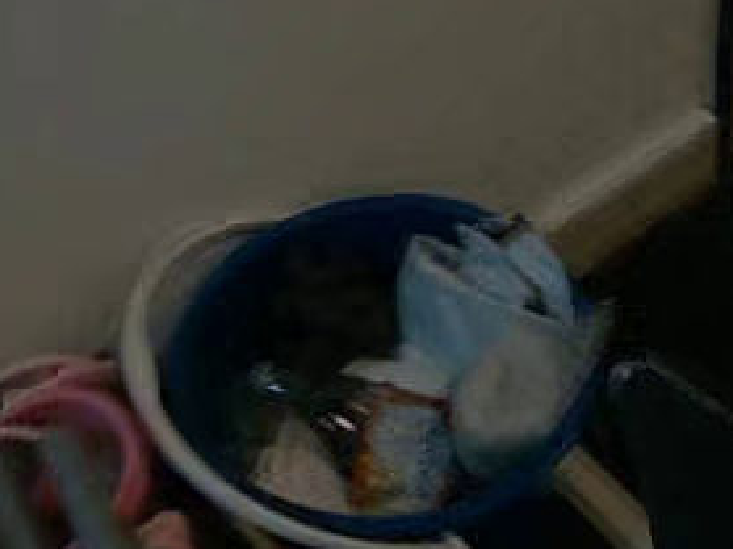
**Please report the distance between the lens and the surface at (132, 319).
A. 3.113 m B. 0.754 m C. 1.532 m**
B. 0.754 m

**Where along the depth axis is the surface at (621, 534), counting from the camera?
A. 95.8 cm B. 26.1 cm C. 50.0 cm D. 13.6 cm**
A. 95.8 cm

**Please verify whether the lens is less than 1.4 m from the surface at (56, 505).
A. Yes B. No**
A. Yes

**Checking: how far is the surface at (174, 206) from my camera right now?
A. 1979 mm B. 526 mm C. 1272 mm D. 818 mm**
D. 818 mm

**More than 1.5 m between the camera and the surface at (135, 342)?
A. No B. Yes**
A. No

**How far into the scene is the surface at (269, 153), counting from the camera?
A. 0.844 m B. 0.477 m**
A. 0.844 m

